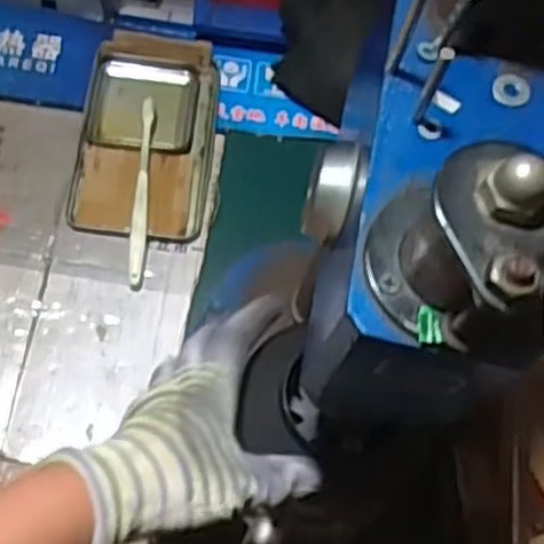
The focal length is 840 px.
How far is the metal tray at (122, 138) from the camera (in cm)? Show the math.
Edges: (147, 60), (124, 234)
Physical size parallel to the image plane ≈ 15.8 cm
Apparent size = √((147 − 124)² + (234 − 60)²) = 176 px
Depth = focal length × physical size / apparent size = 840 × 15.8 / 176 = 75.4 cm
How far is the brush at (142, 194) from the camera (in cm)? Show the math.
Edges: (147, 97), (134, 290)
Physical size parallel to the image plane ≈ 16.9 cm
Apparent size = √((147 − 134)² + (290 − 97)²) = 193 px
Depth = focal length × physical size / apparent size = 840 × 16.9 / 193 = 73.6 cm
